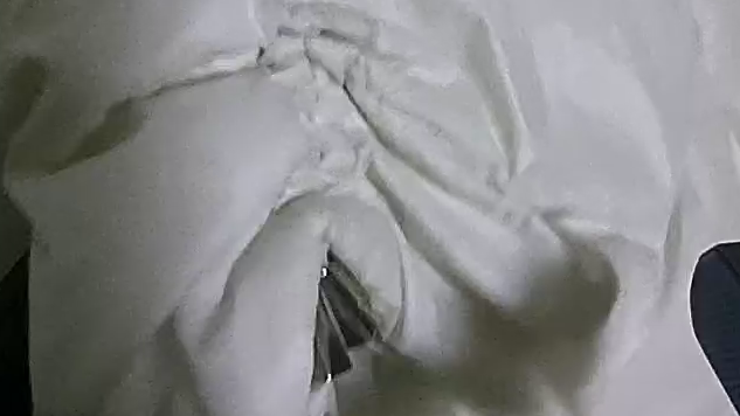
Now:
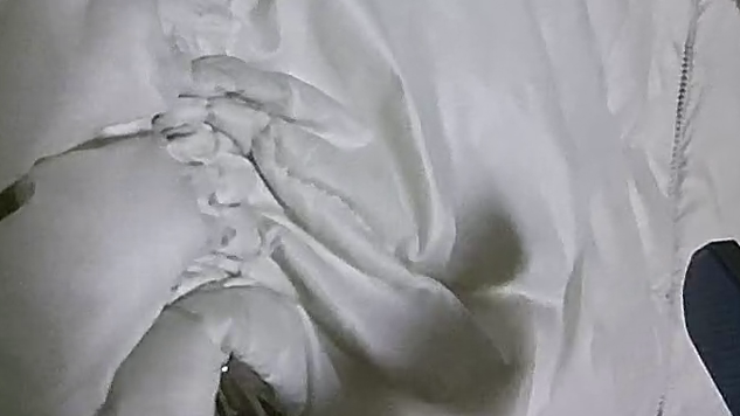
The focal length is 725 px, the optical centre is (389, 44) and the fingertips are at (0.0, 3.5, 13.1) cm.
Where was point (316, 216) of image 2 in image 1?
[404, 139]
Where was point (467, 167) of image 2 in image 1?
[558, 109]
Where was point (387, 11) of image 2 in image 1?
out of view
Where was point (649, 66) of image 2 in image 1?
out of view
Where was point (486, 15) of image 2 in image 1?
out of view
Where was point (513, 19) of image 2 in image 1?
out of view
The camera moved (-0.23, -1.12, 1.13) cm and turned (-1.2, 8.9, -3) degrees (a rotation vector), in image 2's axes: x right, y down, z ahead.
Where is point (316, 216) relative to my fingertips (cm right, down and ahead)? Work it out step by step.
Match in image 1: (404, 139)
Lens distortion: small
Without the rotation = (404, 139) rotated by (1.2, -8.9, 3) degrees = (286, 122)
Shift in y = 122 - 216 = -94 px
Pixels from centre = 122 - 44 = 78 px
Depth = (focal length × move down - pixels from centre × move ahead) / shift = (725 × (-1.12) - 78 × 1.13) / (-94) = (-812 - 88.14) / (-94) = -900.14 / (-94) = 9.6 cm
Right of the camera = (x - centre x) × depth / focal length = (316 - 389) × 9.6 / 725 = -1.0 cm
Down from the camera = (y - centre y) × depth / focal length = (216 - 44) × 9.6 / 725 = 2.3 cm
Offset = (right, down, depth) - fingertips = (-1.0, 2.3, 9.6) - (0.0, 3.5, 13.1) = (-1.0, -1.2, -3.5) cm
Is that point where the fingertips would close? no
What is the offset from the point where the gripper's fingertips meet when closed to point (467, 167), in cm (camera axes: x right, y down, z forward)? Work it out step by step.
Match in image 1: (558, 109)
Lens distortion: small
Without the rotation = (558, 109) rotated by (1.2, -8.9, 3) degrees = (439, 98)
Shift in y = 98 - 167 = -69 px
Pixels from centre = 98 - 44 = 54 px
Depth = (focal length × move down - pixels from centre × move ahead) / shift = (725 × (-1.12) - 54 × 1.13) / (-69) = (-812 - 61.02) / (-69) = -873.02 / (-69) = 12.7 cm
Right of the camera = (x - centre x) × depth / focal length = (467 - 389) × 12.7 / 725 = 1.4 cm
Down from the camera = (y - centre y) × depth / focal length = (167 - 44) × 12.7 / 725 = 2.2 cm
Offset = (right, down, depth) - fingertips = (1.4, 2.2, 12.7) - (0.0, 3.5, 13.1) = (1.4, -1.3, -0.4) cm
Is that point where the fingertips would close? maybe
